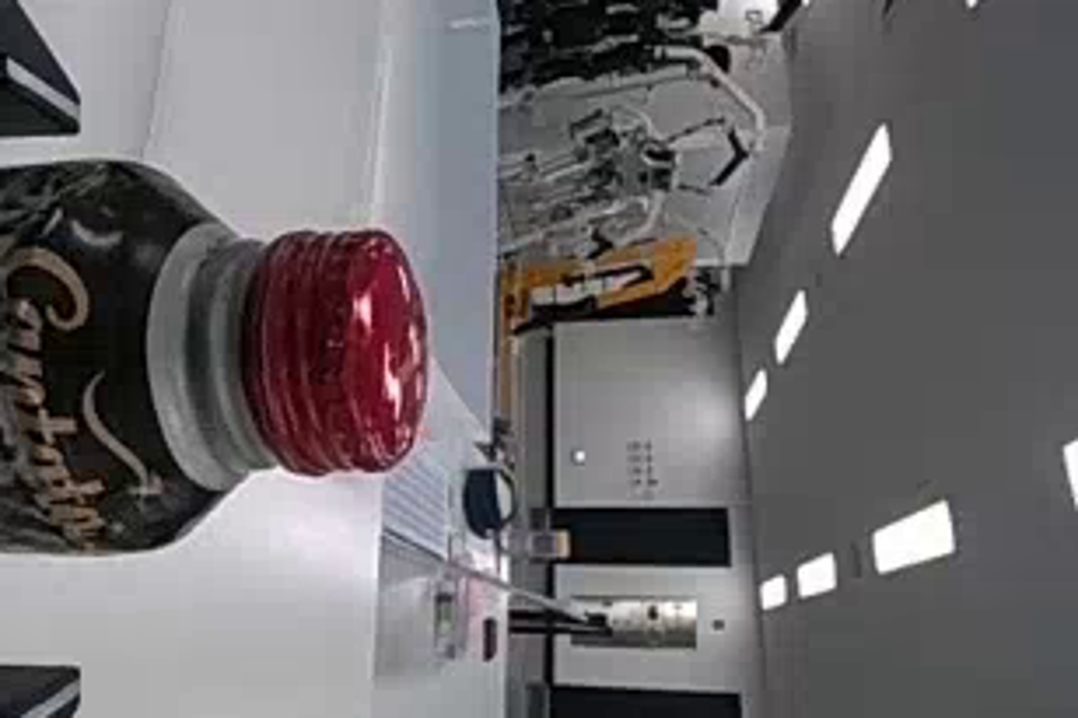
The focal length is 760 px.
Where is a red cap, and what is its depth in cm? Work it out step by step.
Position in the image: (334, 362)
Edge pixels: (334, 236), (334, 467)
Size in pixels = 467 − 236 = 231 px
True size ≈ 3.4 cm
Depth = focal length × true size / size in pixels = 760 × 3.4 / 231 = 11.2 cm
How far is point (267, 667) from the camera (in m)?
0.37
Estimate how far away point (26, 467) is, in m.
0.10
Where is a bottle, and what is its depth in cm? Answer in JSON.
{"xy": [82, 355], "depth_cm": 10.1}
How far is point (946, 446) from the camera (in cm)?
395.9
